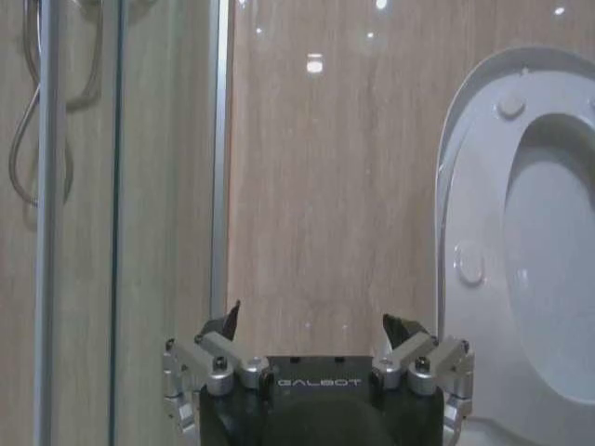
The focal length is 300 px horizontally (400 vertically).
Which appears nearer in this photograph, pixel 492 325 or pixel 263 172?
pixel 492 325

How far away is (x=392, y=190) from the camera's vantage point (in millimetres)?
722

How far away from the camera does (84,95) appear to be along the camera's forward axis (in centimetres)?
72.9

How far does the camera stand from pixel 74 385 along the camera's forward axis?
68.9cm

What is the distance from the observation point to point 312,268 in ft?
2.378

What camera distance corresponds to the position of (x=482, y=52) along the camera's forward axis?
0.711 m

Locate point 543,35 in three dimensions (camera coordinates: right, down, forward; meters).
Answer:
(0.576, -0.348, 0.697)

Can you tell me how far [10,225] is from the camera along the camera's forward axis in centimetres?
73.0

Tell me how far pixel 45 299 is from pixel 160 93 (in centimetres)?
53.3

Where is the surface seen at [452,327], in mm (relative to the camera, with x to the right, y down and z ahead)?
(204, 96, 399)

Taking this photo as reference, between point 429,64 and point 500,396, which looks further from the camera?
point 429,64

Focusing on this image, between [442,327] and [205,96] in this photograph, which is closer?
[442,327]

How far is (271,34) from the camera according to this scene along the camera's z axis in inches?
29.11

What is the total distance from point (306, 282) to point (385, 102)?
381mm

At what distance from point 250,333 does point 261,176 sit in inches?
11.21

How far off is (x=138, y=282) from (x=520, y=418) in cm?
70.3

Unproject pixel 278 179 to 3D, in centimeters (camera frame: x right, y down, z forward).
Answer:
(-5.2, -9.5, 73.4)

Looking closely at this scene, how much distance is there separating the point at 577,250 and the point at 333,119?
1.637 feet

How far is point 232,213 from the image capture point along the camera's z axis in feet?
2.397

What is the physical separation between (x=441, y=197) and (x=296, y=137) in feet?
1.271

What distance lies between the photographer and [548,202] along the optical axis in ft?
1.529
